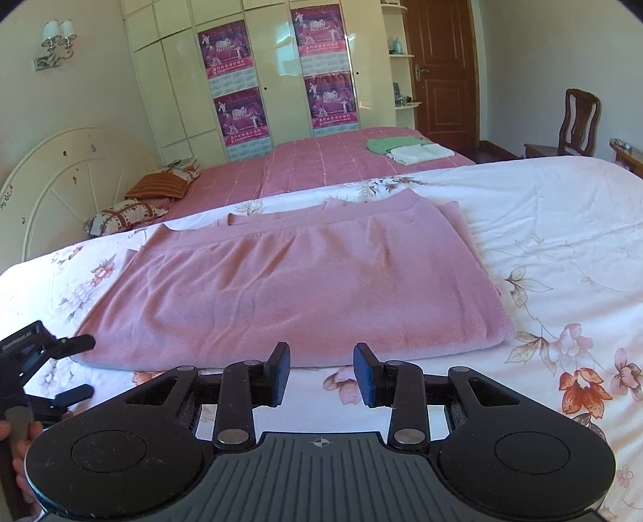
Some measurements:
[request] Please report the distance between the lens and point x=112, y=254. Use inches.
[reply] Approximately 18.8 in
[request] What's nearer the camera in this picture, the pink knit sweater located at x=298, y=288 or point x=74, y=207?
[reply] The pink knit sweater located at x=298, y=288
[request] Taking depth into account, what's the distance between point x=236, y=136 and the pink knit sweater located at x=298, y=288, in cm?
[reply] Approximately 228.7 cm
